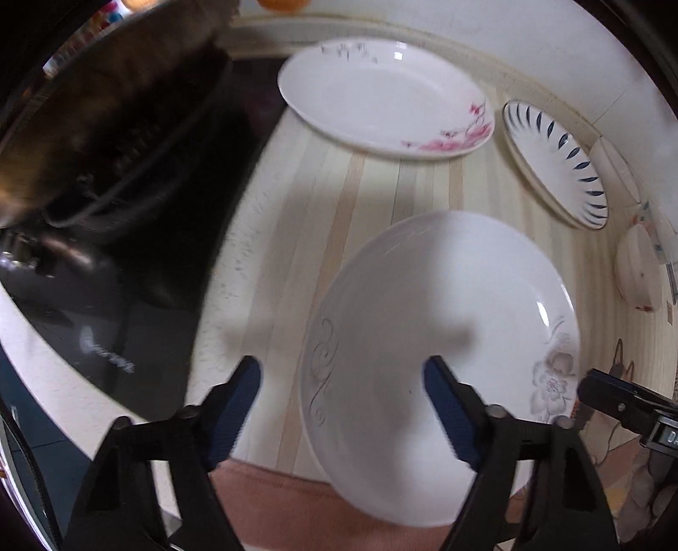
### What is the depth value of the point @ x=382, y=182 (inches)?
About 6.4 in.

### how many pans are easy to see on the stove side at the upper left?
there's one pan that's easy to see.

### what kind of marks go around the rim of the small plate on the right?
it has short dark blue dashes around its rim.

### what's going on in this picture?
a black two-fingered gripper is held over a striped counter with several white plates on it, next to a black stovetop with a pan.

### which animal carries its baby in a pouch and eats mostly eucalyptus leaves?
a koala

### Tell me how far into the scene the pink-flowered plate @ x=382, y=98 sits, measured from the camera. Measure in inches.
Around 7.4 in.

